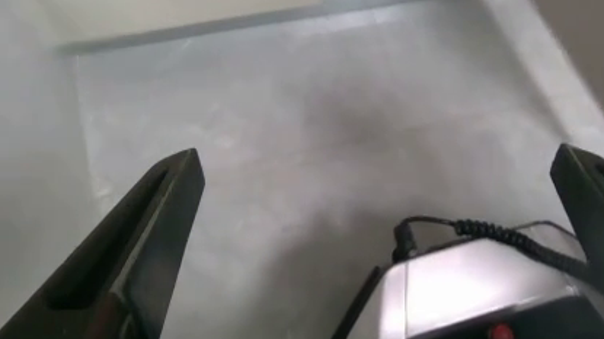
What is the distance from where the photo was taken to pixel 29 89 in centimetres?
66.1

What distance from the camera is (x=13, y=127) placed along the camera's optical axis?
1.972 ft

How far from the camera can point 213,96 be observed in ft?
2.906

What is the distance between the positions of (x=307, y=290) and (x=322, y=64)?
422 mm

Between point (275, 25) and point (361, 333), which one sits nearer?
point (361, 333)

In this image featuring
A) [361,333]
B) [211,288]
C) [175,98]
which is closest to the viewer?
[361,333]

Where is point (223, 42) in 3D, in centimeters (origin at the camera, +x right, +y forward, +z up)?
(-14.5, 91.6, 23.6)

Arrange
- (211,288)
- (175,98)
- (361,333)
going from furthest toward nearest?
(175,98) > (211,288) > (361,333)

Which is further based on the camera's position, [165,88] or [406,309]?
[165,88]

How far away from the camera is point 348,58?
926mm

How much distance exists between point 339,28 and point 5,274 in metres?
0.694

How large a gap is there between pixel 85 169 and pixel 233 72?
0.304 meters

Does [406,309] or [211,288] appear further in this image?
[211,288]

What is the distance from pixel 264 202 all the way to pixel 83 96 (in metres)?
0.358

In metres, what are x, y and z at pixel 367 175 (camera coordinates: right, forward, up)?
(0.119, 0.857, -0.011)

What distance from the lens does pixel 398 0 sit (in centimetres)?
94.3

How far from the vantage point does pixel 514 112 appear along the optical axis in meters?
0.919

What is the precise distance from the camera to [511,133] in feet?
2.966

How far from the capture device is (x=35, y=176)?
620 mm

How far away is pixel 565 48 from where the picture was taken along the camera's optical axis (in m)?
0.822

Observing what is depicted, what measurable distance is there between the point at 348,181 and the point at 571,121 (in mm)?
482

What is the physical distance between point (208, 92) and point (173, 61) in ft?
0.284

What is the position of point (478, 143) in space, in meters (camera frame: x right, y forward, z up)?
(0.338, 0.892, 0.050)
